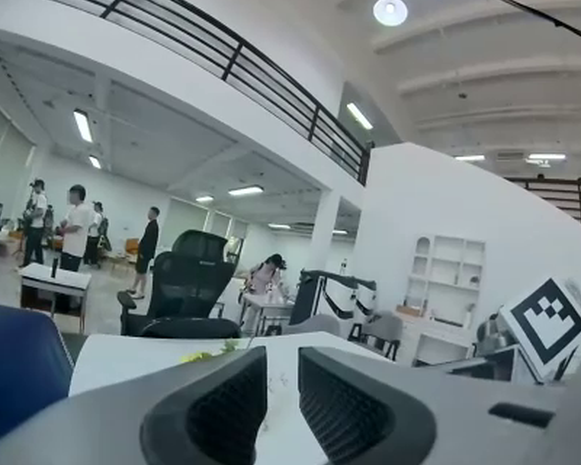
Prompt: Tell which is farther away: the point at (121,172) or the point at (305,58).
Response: The more distant is the point at (121,172).

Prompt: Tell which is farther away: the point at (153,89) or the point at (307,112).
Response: The more distant is the point at (307,112).

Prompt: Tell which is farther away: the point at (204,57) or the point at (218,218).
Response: The more distant is the point at (218,218).

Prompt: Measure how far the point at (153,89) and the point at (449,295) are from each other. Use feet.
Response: Just about 13.0ft.

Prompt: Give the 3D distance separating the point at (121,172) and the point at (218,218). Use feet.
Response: Best guess: 8.5ft.

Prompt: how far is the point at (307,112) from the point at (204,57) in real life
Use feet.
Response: roughly 5.4ft

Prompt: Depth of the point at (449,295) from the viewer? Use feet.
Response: The depth is 7.8ft.

